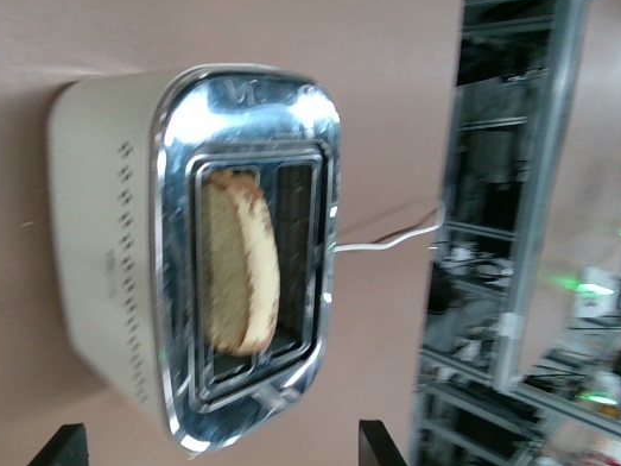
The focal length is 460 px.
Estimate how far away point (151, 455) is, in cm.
51.0
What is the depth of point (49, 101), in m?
0.356
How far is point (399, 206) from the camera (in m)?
0.739
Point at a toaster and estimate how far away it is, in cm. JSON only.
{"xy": [137, 140], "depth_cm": 24.4}
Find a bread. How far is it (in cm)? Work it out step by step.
Position in the image: (240, 254)
Edge pixels: (238, 173), (242, 354)
Size in pixels = √((242 − 238)² + (354 − 173)²) = 181 px
True size ≈ 10.1 cm
Depth = focal length × true size ÷ size in pixels = 460 × 10.1 ÷ 181 = 25.7 cm
